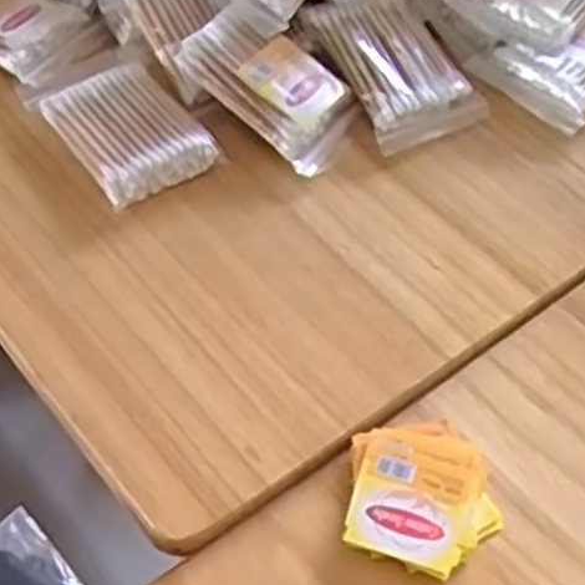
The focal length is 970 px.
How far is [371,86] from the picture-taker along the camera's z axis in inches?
18.98

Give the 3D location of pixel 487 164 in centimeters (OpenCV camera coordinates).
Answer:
(9.5, -6.2, 47.8)

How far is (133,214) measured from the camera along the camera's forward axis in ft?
1.482

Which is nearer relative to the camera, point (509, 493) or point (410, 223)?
point (509, 493)

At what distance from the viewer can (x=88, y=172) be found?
44.9 centimetres

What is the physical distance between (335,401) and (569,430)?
0.313 ft

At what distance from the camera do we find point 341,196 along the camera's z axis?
457 millimetres

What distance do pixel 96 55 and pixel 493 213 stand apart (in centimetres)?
22.0

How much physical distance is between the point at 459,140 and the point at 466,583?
0.751ft

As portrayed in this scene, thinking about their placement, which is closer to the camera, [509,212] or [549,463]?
[549,463]

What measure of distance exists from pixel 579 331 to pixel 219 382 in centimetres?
15.7

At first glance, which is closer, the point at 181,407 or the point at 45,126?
the point at 181,407

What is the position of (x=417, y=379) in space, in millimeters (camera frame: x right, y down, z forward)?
(51, 36, 396)

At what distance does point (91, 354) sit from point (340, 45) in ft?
0.675

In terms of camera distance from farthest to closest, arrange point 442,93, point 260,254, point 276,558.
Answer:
point 442,93 → point 260,254 → point 276,558

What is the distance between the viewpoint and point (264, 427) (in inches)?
14.79

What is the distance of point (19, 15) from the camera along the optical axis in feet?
1.687

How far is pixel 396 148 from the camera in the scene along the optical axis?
0.475 metres

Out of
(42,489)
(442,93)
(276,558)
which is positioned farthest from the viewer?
(42,489)

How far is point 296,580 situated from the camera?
34.4 centimetres

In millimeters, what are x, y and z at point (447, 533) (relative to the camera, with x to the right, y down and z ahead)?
(56, 87, 347)

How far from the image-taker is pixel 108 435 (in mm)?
378

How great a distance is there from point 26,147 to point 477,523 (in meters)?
0.275
